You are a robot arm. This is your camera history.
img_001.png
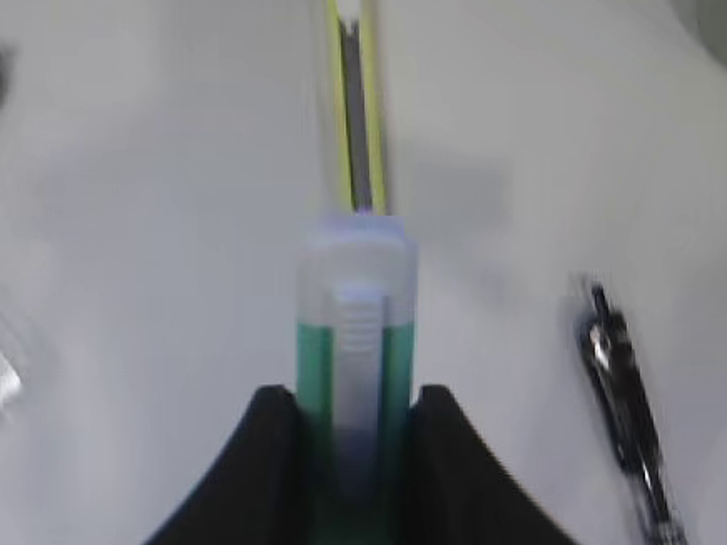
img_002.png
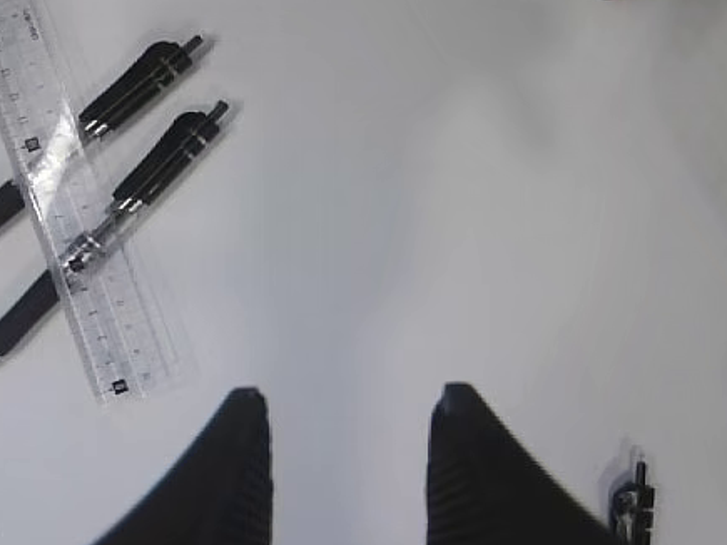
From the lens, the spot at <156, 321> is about 13.0 inches away.
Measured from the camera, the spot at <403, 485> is 13.1 inches away.
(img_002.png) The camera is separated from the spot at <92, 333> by 13.0 inches.
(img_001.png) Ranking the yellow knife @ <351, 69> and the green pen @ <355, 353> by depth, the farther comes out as the yellow knife.
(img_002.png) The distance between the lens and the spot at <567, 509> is 3.4 inches.
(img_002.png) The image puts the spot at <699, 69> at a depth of 13.5 inches.
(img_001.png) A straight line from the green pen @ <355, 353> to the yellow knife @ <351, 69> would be 7.5 inches long.
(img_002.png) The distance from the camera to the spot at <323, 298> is 13.2 inches.
